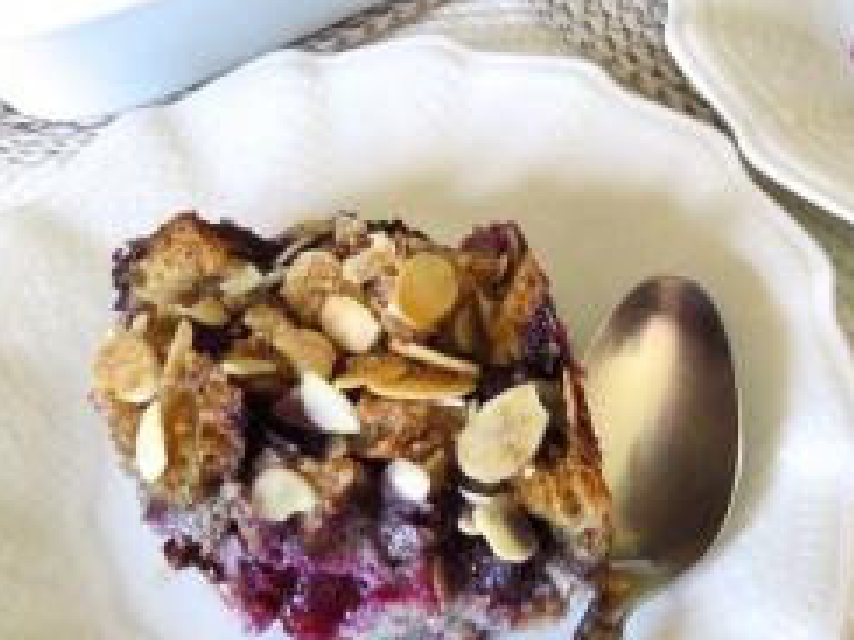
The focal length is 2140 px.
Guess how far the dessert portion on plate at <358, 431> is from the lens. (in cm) approximately 37.2 centimetres
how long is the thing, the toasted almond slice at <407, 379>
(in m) approximately 0.022 metres
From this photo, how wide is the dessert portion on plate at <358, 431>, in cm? approximately 9.7 centimetres
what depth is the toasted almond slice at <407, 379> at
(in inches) approximately 14.6 inches
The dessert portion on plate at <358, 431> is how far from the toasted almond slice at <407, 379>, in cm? approximately 1.3 centimetres
